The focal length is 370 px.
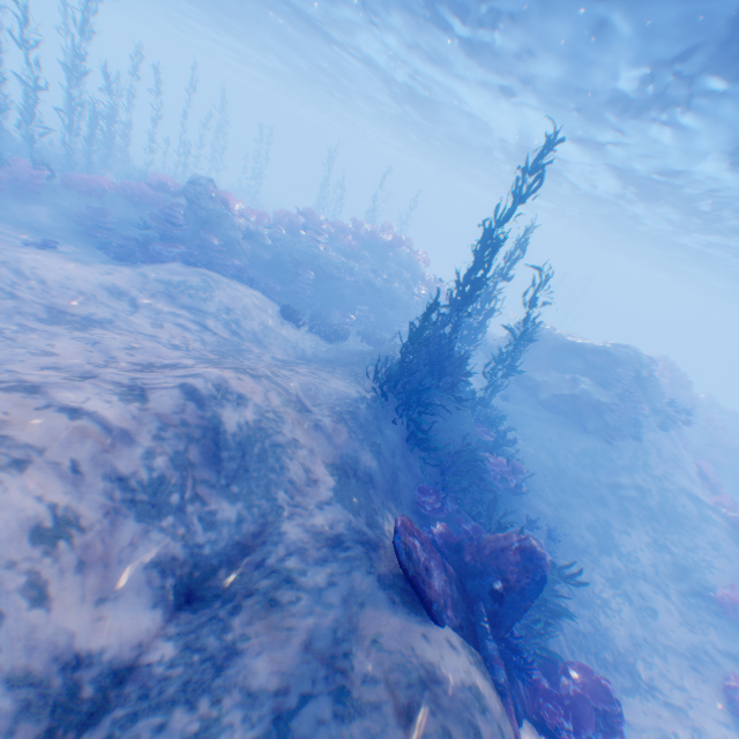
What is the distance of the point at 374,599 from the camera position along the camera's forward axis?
4.47 meters

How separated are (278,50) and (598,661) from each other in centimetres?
4268

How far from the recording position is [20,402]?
4.06m

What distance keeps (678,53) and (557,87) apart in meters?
5.84

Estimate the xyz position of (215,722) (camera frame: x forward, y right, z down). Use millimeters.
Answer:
(3322, -1386, 3172)

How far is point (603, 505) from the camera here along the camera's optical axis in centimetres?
1371

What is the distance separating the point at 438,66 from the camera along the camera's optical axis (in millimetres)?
19047

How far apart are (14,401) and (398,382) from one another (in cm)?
708

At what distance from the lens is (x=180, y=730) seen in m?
3.27

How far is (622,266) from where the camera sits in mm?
68250

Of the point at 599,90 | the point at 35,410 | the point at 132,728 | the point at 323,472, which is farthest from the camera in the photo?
the point at 599,90

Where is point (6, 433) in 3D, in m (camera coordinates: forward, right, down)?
(3.62, -3.55, 0.63)

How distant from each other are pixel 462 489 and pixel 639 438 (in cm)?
1080

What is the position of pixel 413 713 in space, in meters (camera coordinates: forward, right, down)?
(3.52, 0.42, 3.27)

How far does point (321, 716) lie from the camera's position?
338 centimetres

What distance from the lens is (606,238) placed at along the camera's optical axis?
46688 millimetres

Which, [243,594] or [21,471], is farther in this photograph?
[243,594]

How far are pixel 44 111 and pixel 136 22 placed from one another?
31.6m

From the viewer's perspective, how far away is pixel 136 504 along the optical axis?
14.1 feet

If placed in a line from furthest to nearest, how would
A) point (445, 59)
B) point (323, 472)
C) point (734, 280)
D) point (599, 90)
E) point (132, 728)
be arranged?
point (734, 280), point (445, 59), point (599, 90), point (323, 472), point (132, 728)

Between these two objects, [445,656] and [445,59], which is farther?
[445,59]

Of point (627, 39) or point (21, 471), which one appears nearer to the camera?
point (21, 471)

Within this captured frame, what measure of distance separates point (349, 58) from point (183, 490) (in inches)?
1169
